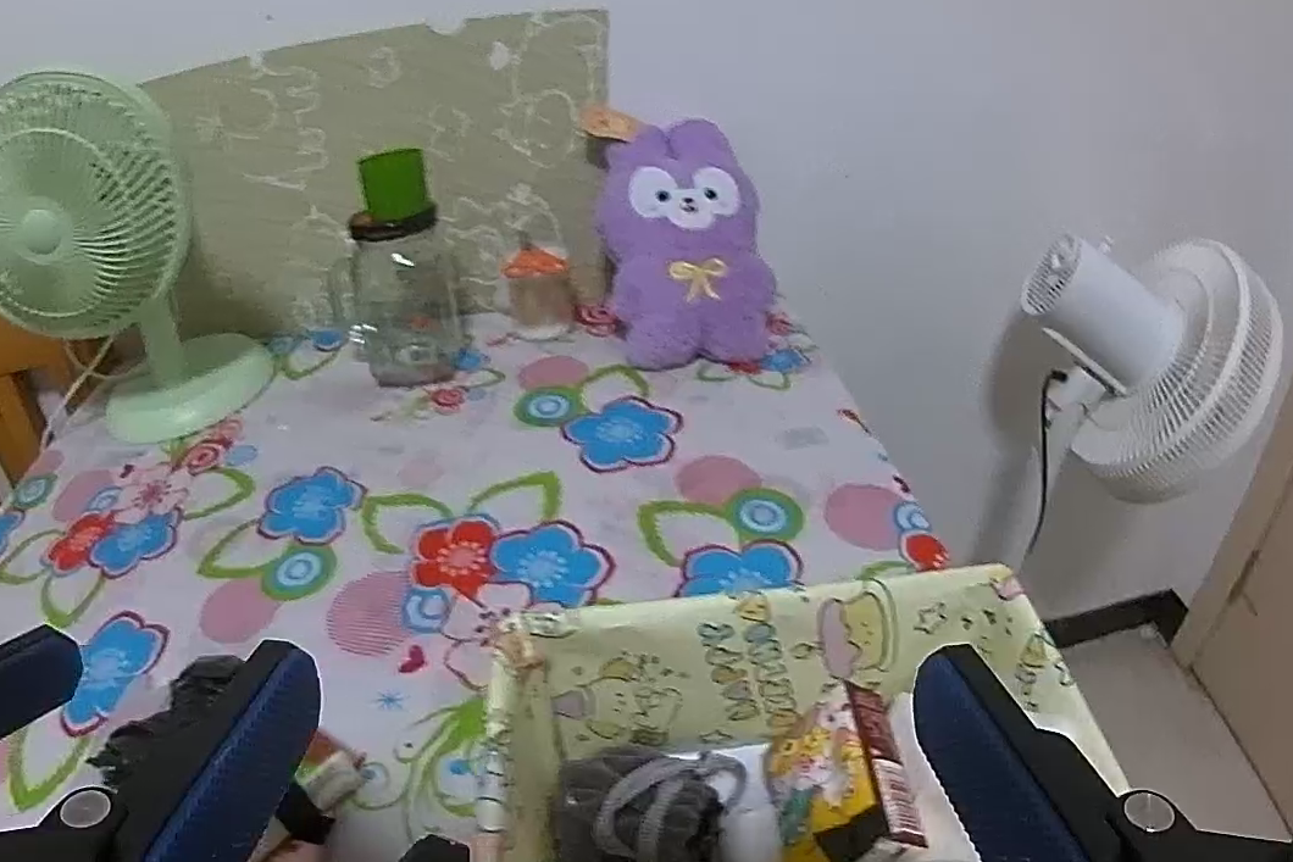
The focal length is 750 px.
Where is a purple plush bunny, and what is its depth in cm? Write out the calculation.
Location: (678, 201)
Edge pixels: (614, 258), (755, 234)
Size in the image = sqrt((755 - 614)^2 + (258 - 234)^2) = 143 px
True size: about 11.8 cm
Depth = focal length * true size / size in the image = 750 * 11.8 / 143 = 61.9 cm
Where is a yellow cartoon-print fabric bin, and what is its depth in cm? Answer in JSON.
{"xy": [705, 669], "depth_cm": 26.6}
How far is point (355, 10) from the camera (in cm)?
55.3
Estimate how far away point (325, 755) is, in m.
0.28
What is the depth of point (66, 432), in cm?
57.5
